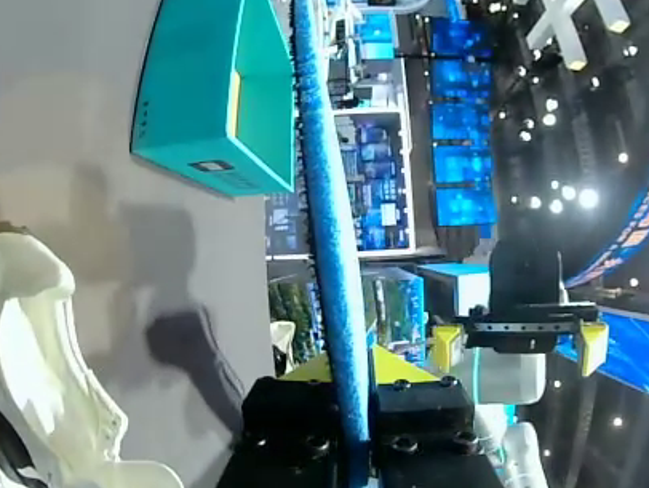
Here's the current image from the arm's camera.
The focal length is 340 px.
Given the insole at pixel [325, 210] and the point at [627, 48], return the one farther from the camera. the point at [627, 48]
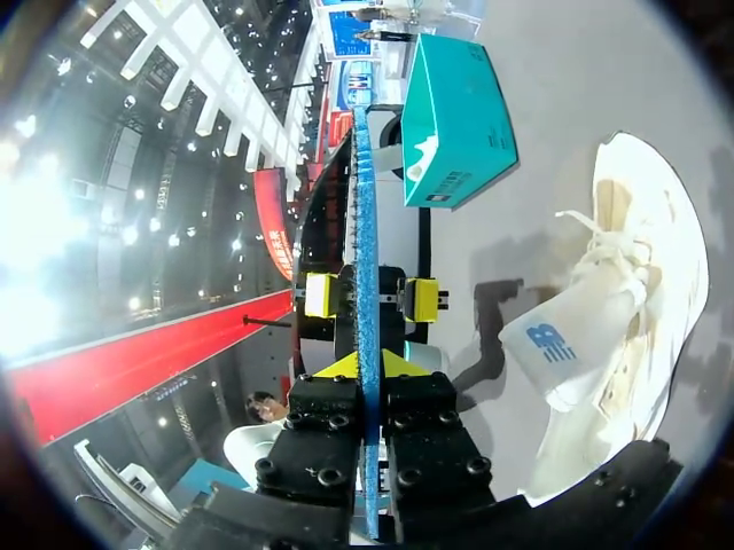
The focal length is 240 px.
Given the point at [184, 241] and the shoe tongue at pixel [562, 350], return the one farther from the camera. the point at [184, 241]
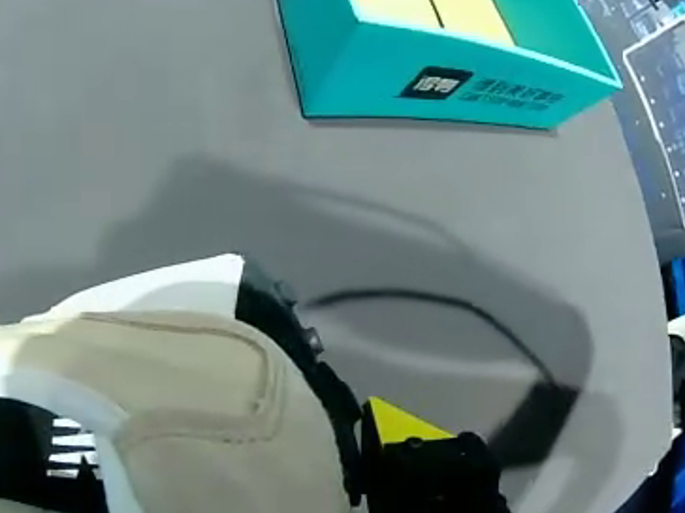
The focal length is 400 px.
Given the point at [499, 27] and the point at [501, 423], return the one farther from the camera. the point at [499, 27]
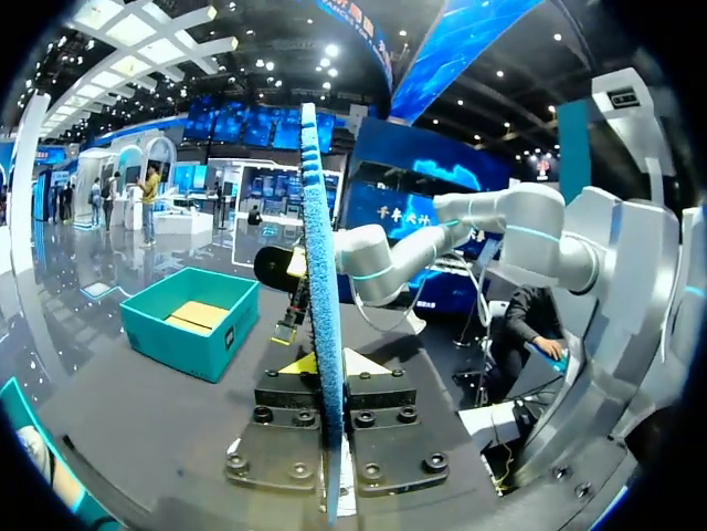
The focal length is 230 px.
Given the insole at pixel [323, 333] and the point at [327, 74], return the one farther from the camera. the point at [327, 74]
